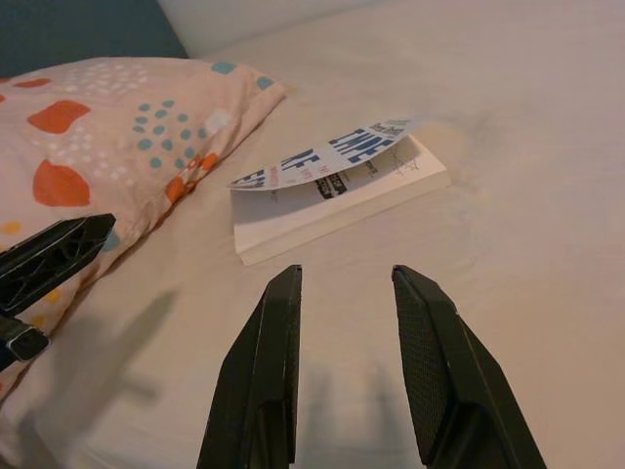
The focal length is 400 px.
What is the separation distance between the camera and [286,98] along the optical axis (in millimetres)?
599

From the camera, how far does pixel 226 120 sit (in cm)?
52.3

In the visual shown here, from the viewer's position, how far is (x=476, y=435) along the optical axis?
0.07m

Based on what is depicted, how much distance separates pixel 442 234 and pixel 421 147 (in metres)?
0.11

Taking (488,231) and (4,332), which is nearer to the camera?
(4,332)

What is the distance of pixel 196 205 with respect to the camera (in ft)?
1.48

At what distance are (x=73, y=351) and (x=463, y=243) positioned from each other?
12.71 inches

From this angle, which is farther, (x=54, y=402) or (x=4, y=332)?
(x=54, y=402)

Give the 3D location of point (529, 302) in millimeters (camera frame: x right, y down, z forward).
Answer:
(124, 41, 223)

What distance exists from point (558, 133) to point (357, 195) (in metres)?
0.17

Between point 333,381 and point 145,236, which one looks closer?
point 333,381

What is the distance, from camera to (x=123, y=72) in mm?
533

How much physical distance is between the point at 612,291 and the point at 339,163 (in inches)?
8.52

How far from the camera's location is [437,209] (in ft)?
1.00

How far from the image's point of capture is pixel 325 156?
390 mm

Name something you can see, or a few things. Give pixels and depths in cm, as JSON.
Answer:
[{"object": "book", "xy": [332, 191], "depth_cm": 36.0}]

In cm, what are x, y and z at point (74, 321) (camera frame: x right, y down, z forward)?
(-21.6, 8.4, 35.7)

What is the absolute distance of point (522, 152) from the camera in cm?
32.1
